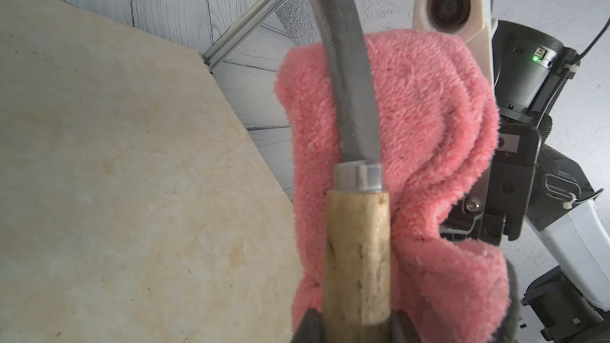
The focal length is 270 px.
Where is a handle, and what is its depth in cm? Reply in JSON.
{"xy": [355, 304], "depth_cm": 7.1}
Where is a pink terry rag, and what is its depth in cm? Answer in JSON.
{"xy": [434, 91], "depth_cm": 9.0}
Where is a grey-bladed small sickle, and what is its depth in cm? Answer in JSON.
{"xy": [336, 40], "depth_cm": 7.8}
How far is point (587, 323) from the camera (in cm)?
34.3
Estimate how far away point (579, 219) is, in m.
0.292
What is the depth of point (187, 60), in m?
0.615
